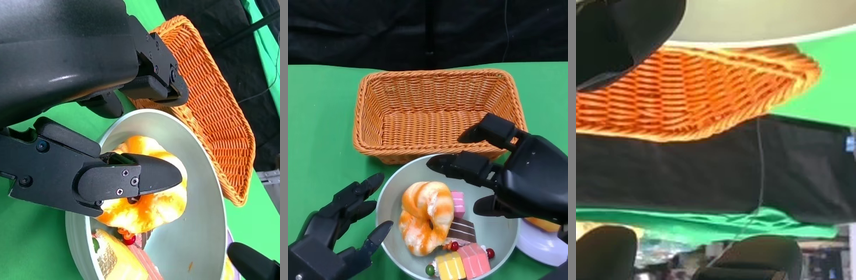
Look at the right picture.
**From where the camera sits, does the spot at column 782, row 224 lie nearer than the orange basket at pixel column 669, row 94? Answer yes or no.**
No.

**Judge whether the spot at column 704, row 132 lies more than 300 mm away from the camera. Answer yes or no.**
Yes.

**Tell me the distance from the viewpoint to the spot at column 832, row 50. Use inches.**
Maybe 20 in.

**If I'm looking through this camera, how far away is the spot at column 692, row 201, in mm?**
About 993 mm from the camera.

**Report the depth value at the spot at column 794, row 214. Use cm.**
The spot at column 794, row 214 sits about 110 cm away.

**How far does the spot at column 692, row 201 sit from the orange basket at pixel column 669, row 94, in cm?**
I get 54 cm.

